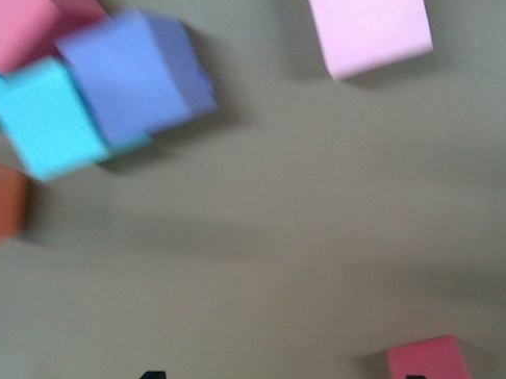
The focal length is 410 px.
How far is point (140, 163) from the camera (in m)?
0.324
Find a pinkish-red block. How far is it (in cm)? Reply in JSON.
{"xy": [436, 358], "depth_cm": 34.0}
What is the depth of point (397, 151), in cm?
30.3
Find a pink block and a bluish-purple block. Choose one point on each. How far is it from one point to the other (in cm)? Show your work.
Pink block: at (369, 27), depth ≈ 22.1 cm
Bluish-purple block: at (143, 81), depth ≈ 24.3 cm
Offset across the image ≈ 13.5 cm
Depth offset = 24.3 - 22.1 = 2.2 cm
Straight-line distance = √(offset across the image² + depth offset²) = √(13.5² + 2.2²) = 13.7 cm
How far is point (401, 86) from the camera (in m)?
0.286
